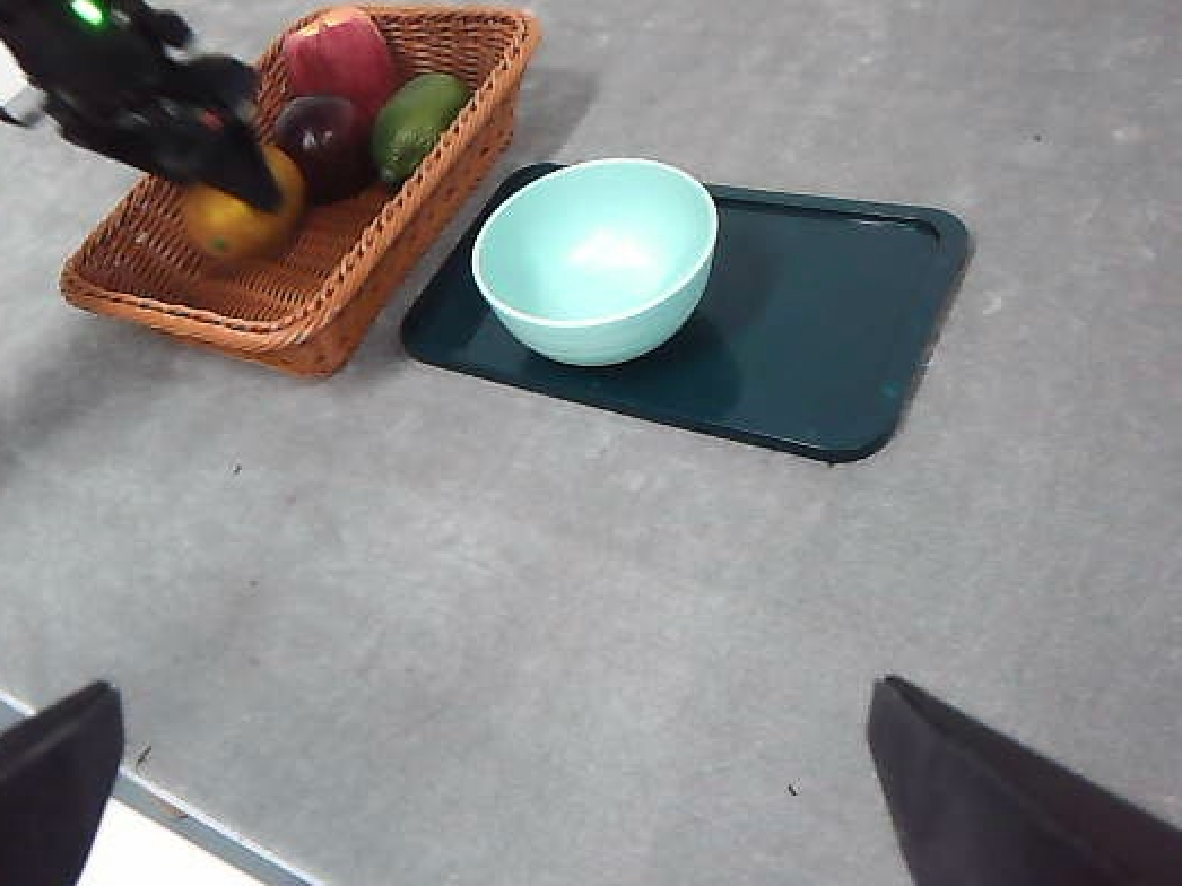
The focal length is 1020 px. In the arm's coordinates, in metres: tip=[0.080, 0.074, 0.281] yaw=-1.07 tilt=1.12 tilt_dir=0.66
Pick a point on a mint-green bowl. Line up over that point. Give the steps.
Mint-green bowl: at (595, 261)
Going straight down, the gripper lands: below the picture
Error right in the picture: about -0.015 m
Error up in the picture: about 0.383 m
Picture right, in the arm's axes = (cos(yaw), sin(yaw)) = (cos(-1.07), sin(-1.07)) = (0.480, -0.877)
Picture up, in the arm's axes = (-sin(yaw), cos(yaw)) = (0.877, 0.480)
Move = error right * picture right + error up * picture up = -0.015 * (0.480, -0.877) + 0.383 * (0.877, 0.480) = (0.329, 0.197) m
Target = tip + move = (0.080, 0.074) + (0.329, 0.197) = (0.409, 0.271) m
Length of the move = sqrt(0.329^2 + 0.197^2) = 0.383 m
Lined up before moving (within 0.02 m)? 0.383 >= 0.02, so no
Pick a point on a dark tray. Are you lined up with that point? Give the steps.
Dark tray: at (801, 351)
Going straight down, the gripper lands: below the picture
Error right in the picture: about 0.075 m
Error up in the picture: about 0.306 m
Picture right, in the arm's axes = (cos(yaw), sin(yaw)) = (cos(-1.07), sin(-1.07)) = (0.480, -0.877)
Picture up, in the arm's axes = (-sin(yaw), cos(yaw)) = (0.877, 0.480)
Move = error right * picture right + error up * picture up = 0.075 * (0.480, -0.877) + 0.306 * (0.877, 0.480) = (0.304, 0.081) m
Target = tip + move = (0.080, 0.074) + (0.304, 0.081) = (0.384, 0.155) m
Length of the move = sqrt(0.304^2 + 0.081^2) = 0.315 m
Lined up (within 0.02 m)? 0.315 >= 0.02, so no
